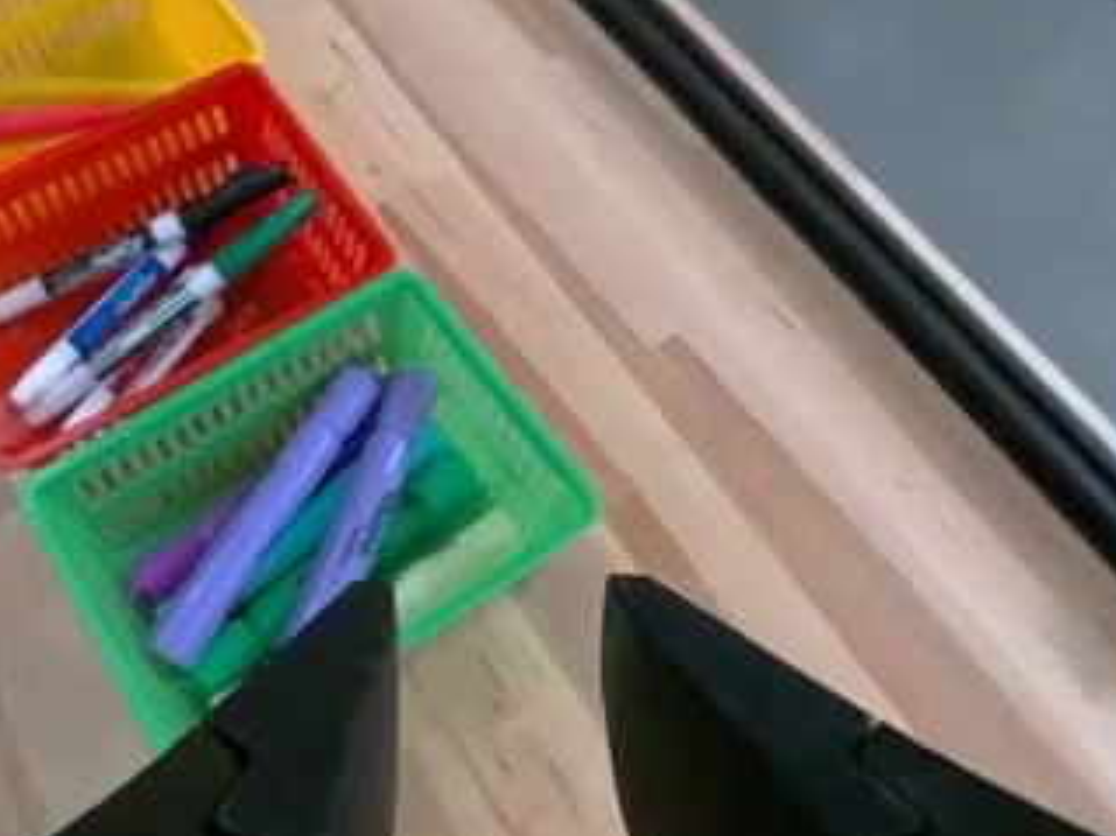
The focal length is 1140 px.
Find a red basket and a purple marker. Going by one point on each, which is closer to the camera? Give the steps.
Red basket: at (89, 187), depth ~ 43.4 cm
Purple marker: at (190, 620), depth ~ 35.7 cm
Depths: 35.7 < 43.4
Closer to the camera: purple marker
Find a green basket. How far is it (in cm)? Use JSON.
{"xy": [127, 491], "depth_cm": 38.3}
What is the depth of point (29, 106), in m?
0.495
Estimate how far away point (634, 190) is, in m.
0.476
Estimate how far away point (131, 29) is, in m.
0.514
